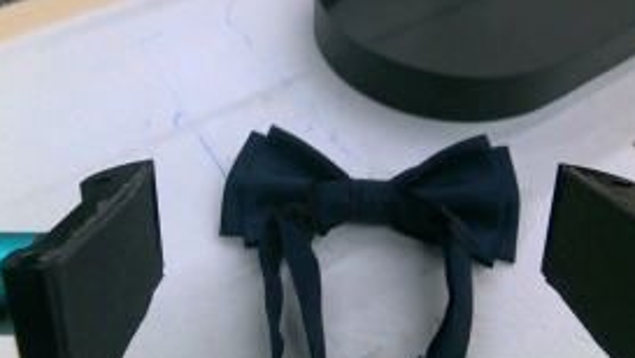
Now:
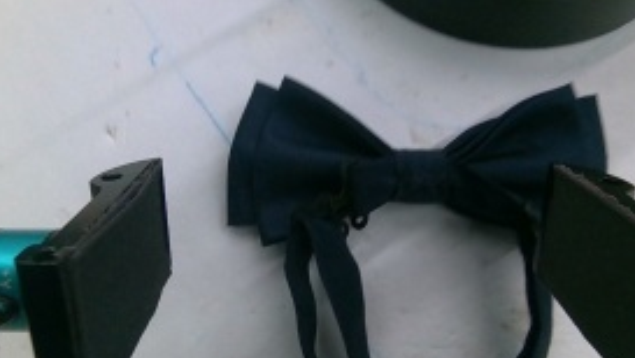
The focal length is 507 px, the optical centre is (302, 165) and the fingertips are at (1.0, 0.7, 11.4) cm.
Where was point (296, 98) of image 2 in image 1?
[280, 141]
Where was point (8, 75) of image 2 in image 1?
[65, 127]
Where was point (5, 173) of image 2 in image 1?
[52, 193]
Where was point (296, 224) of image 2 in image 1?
[270, 220]
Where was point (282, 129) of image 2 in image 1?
[268, 162]
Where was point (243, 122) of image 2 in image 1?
[238, 158]
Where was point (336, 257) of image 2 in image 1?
[301, 252]
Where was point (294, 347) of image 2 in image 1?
[263, 327]
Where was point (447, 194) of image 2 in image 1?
[391, 211]
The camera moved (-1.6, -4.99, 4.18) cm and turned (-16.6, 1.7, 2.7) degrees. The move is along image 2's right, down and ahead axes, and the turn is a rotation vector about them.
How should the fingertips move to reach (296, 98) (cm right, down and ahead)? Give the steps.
Same point in image 1: (280, 141)
Lens distortion: small
Corrected for the turn = (280, 141) rotated by (16.6, -1.7, -2.7) degrees = (258, -11)
Shift in y = -11 - 98 = -109 px
Pixels from centre = -11 - 165 = -176 px
Depth = (focal length · move down - pixels from centre · move ahead) / shift = (507 · (-4.99) - (-176) · 4.18) / (-109) = (-2529.93 - (-735.68)) / (-109) = -1794.25 / (-109) = 16.5 cm
Right of the camera = (x - centre x) · depth / focal length = (296 - 302) · 16.5 / 507 = -0.2 cm
Down from the camera = (y - centre y) · depth / focal length = (98 - 165) · 16.5 / 507 = -2.2 cm
From the fingertips = (right, down, depth) - fingertips = (-0.2, -2.2, 16.5) - (1.0, 0.7, 11.4) = (-1.2, -2.9, 5.1) cm
Between the fingers? no
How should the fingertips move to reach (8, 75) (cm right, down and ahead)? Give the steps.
Same point in image 1: (65, 127)
Lens distortion: small
Corrected for the turn = (65, 127) rotated by (16.6, -1.7, -2.7) degrees = (25, -17)
Shift in y = -17 - 75 = -92 px
Pixels from centre = -17 - 165 = -182 px
Depth = (focal length · move down - pixels from centre · move ahead) / shift = (507 · (-4.99) - (-182) · 4.18) / (-92) = (-2529.93 - (-760.76)) / (-92) = -1769.17 / (-92) = 19.2 cm
Right of the camera ≈ -11.3 cm
Down from the camera ≈ -3.4 cm
From the fingertips = (right, down, depth) - fingertips = (-11.3, -3.4, 19.2) - (1.0, 0.7, 11.4) = (-12.3, -4.1, 7.8) cm
Between the fingers? no
